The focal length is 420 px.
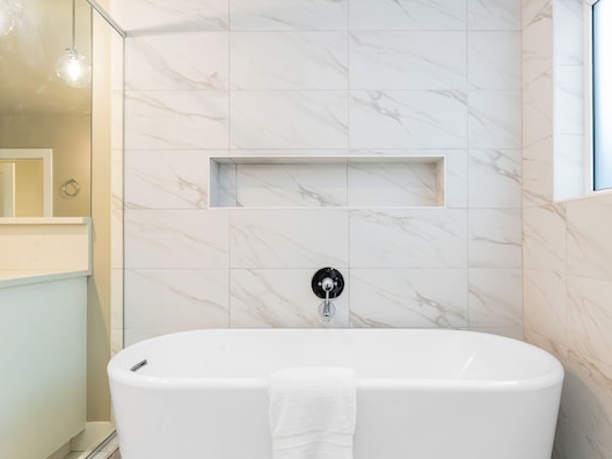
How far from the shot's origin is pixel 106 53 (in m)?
2.20

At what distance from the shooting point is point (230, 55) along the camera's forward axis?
2.24m

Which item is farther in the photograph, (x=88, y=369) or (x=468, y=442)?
(x=88, y=369)

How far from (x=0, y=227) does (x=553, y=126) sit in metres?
2.25

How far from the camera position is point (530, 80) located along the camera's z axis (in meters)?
2.06

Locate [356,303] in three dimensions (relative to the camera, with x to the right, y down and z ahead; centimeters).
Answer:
(26, 38, 217)

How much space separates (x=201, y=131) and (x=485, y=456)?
189 cm

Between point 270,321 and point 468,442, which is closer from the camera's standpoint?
point 468,442

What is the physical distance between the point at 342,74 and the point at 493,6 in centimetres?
85

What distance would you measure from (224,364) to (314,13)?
183cm

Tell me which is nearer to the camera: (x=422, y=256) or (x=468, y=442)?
(x=468, y=442)

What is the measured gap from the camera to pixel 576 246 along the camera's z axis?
1.65 m

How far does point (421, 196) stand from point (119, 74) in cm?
171

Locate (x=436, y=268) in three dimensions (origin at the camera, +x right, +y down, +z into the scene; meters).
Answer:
(0.67, 0.20, 2.15)

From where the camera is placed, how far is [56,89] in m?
1.90

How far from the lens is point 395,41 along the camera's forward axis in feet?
7.18

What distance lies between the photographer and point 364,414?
1.27m

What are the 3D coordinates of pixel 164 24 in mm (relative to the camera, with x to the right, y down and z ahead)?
(-732, -1060, 2263)

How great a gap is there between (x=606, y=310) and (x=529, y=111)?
1065 millimetres

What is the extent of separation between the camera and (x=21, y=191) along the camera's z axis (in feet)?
5.48

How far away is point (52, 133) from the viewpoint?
1862 mm
